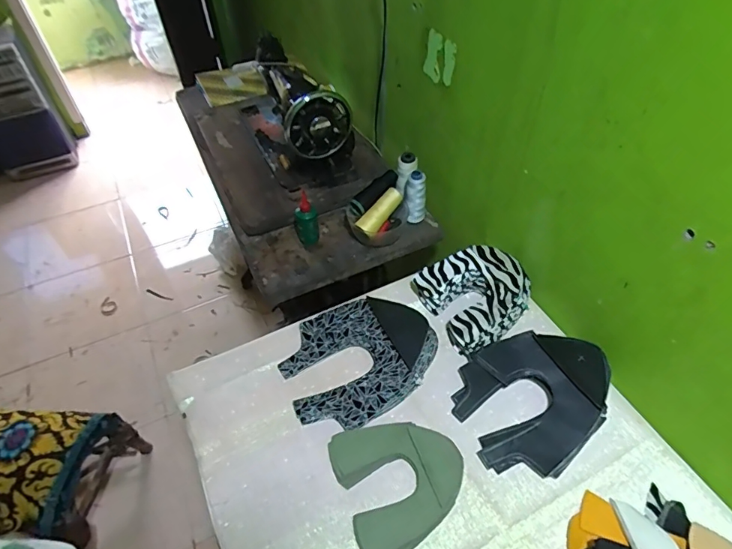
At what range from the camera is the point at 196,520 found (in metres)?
1.257

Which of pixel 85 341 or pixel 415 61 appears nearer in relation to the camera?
pixel 415 61

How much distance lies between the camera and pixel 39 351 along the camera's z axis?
1614 millimetres

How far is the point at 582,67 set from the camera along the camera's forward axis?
56.1 centimetres

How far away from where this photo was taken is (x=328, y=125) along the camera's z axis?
3.000 feet

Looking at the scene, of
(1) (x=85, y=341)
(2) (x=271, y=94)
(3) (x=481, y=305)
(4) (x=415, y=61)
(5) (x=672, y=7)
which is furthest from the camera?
(1) (x=85, y=341)

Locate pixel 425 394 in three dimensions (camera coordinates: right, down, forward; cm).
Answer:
(9.1, 18.3, 70.6)

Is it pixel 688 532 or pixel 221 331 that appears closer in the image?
pixel 688 532

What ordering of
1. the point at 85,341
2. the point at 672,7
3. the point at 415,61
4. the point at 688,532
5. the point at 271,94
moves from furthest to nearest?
the point at 85,341 > the point at 271,94 > the point at 415,61 > the point at 688,532 > the point at 672,7

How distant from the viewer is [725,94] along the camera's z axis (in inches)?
17.07

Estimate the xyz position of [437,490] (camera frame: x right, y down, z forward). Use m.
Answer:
(0.092, 0.279, 0.594)

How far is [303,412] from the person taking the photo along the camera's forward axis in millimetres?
682

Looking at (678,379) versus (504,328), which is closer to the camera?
(678,379)

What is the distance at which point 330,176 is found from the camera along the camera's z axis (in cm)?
101.8

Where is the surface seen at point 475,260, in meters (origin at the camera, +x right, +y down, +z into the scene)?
(0.188, -0.024, 0.789)

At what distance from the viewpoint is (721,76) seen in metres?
0.431

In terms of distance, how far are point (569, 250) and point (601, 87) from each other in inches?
9.40

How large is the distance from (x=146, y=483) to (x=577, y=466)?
1219 mm

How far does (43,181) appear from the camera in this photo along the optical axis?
2.191m

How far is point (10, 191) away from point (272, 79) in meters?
1.793

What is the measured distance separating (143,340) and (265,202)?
960mm

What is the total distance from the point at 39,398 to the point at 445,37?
1.576 meters

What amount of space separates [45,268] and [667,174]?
2.149 meters
